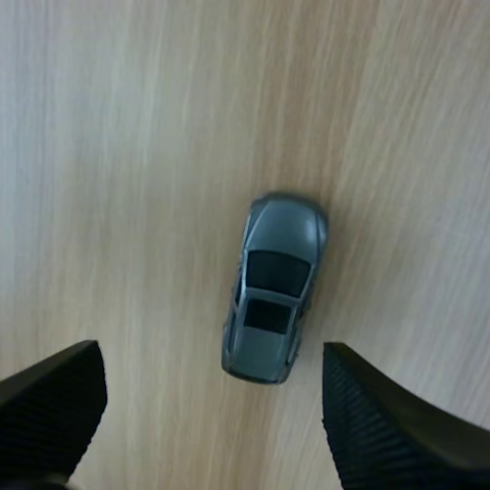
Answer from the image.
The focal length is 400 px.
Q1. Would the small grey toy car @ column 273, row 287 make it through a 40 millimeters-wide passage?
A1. Yes.

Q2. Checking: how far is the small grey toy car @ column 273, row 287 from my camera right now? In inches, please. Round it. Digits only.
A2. 5

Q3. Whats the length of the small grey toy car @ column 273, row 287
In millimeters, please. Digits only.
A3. 64

